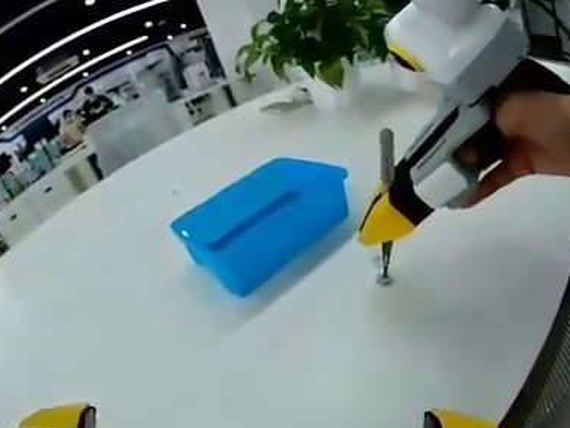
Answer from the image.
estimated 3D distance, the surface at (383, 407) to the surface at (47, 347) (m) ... 0.402
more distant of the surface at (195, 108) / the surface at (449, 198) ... surface at (195, 108)
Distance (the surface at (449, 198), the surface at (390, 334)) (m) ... 0.105
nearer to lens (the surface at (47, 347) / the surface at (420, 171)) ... surface at (420, 171)
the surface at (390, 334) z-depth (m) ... 0.210
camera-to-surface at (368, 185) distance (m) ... 0.397
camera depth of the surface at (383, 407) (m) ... 0.164
